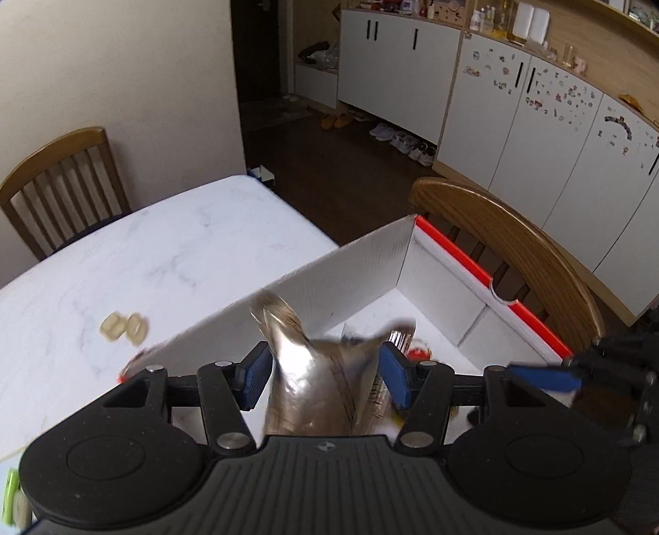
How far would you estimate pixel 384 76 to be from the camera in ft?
5.996

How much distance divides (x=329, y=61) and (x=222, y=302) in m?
2.502

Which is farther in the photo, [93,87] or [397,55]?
[397,55]

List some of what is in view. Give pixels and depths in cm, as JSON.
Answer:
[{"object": "crinkled silvery foil packet", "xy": [316, 367], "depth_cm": 12.3}]

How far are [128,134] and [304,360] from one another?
1143 mm

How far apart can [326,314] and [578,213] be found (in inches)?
64.89

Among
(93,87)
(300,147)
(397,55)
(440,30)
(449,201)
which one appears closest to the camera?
(449,201)

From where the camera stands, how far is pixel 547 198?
1368mm

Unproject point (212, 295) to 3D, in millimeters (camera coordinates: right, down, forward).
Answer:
(-135, 32, 344)

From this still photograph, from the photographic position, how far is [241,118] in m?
2.342

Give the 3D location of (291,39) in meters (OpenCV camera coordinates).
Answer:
(-0.338, -2.076, 2.288)

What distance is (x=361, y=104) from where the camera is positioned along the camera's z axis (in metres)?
2.156

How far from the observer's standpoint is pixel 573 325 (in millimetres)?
343

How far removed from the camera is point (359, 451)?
0.056m

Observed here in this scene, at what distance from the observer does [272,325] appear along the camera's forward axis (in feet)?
0.461

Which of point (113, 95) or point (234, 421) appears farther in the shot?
point (113, 95)

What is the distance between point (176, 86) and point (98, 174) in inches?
16.11

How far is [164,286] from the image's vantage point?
0.349 meters
